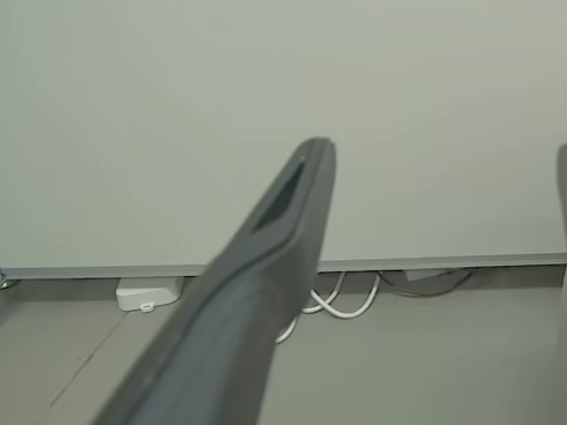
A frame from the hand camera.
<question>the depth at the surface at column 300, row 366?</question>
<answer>approx. 845mm</answer>
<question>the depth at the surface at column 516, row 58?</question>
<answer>approx. 669mm</answer>
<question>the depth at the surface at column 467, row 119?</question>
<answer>approx. 732mm</answer>
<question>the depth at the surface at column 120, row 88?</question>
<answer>approx. 846mm</answer>
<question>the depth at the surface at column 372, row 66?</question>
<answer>approx. 730mm</answer>
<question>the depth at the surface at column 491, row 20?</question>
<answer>approx. 655mm</answer>
